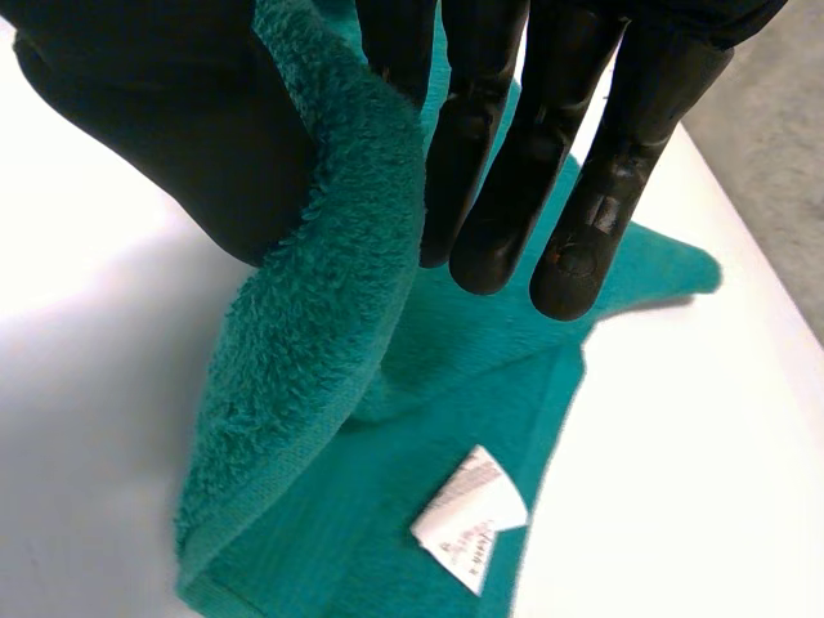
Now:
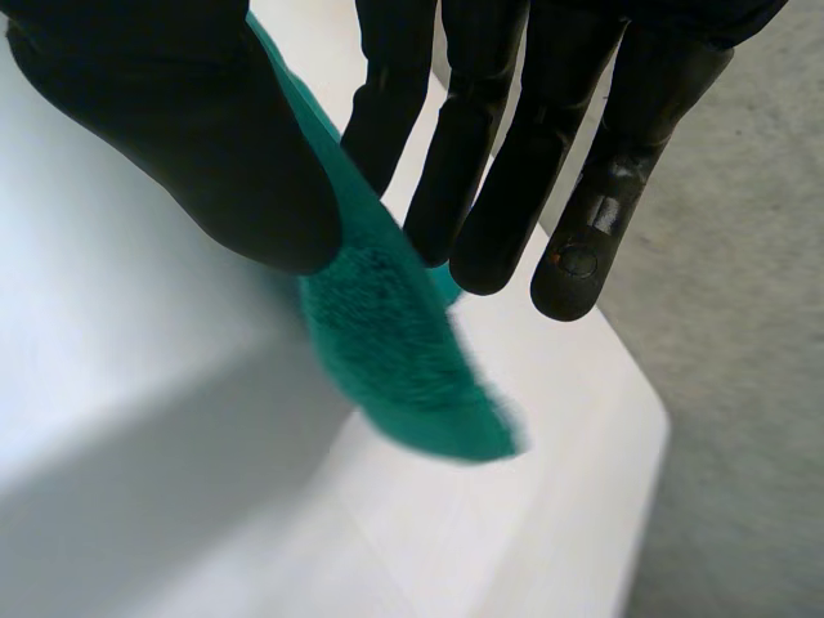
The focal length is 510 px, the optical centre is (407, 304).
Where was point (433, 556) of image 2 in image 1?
out of view
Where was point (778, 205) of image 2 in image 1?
out of view
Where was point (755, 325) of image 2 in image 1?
out of view
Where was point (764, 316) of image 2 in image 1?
out of view
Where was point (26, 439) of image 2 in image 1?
out of view
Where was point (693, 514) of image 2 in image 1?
out of view
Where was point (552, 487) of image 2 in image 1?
out of view
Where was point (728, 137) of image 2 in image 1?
out of view
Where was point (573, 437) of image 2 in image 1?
out of view
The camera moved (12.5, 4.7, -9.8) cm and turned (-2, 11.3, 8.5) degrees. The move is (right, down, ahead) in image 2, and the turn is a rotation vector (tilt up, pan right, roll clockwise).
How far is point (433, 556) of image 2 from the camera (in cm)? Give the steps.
Match in image 1: out of view, so can't triangulate
Depth by eye ≈ 38.0 cm
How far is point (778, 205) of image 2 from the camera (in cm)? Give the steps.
Match in image 1: out of view, so can't triangulate
Depth by eye ≈ 58.7 cm
